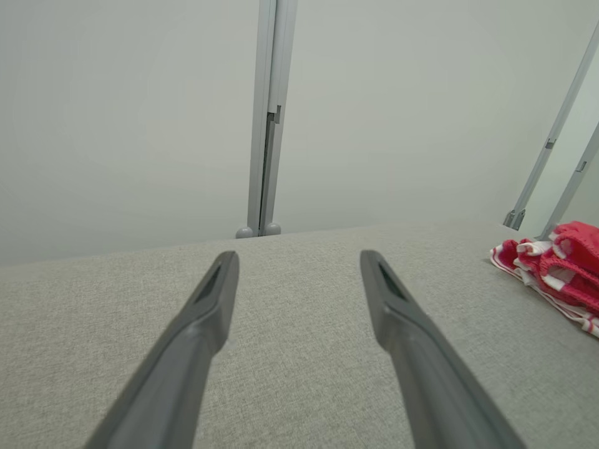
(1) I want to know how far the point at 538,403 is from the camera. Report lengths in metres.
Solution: 0.210
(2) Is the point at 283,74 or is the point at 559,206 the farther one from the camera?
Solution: point at 559,206
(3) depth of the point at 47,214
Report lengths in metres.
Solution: 0.517
